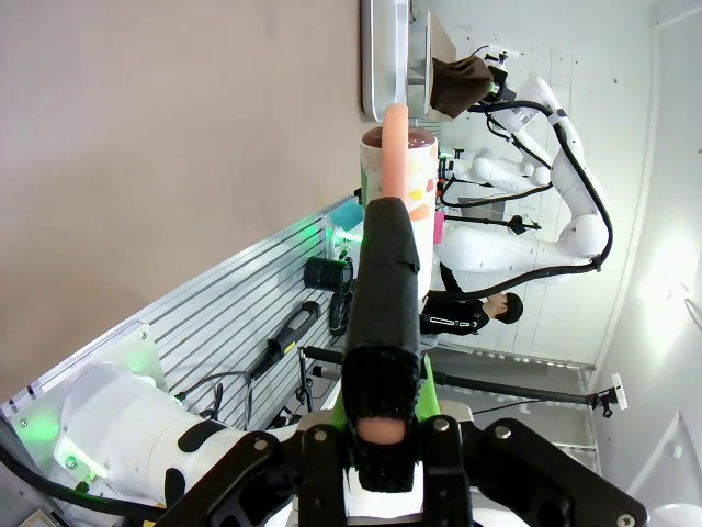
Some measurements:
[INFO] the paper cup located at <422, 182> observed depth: 20.0 cm.
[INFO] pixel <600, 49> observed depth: 283.8 cm.
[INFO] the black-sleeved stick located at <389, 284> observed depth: 11.1 cm.
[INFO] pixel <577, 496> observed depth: 7.3 cm.
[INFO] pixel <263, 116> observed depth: 43.6 cm.
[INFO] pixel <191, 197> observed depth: 35.2 cm.
